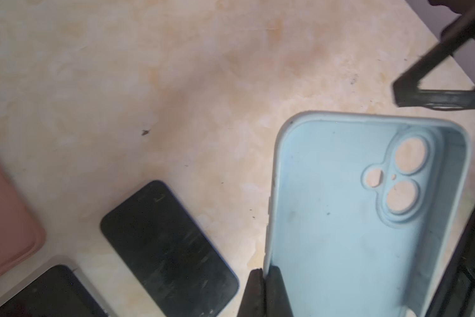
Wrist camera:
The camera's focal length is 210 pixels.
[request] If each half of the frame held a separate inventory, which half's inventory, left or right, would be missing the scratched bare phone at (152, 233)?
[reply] Right
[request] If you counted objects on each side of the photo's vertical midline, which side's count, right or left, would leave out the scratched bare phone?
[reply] Right
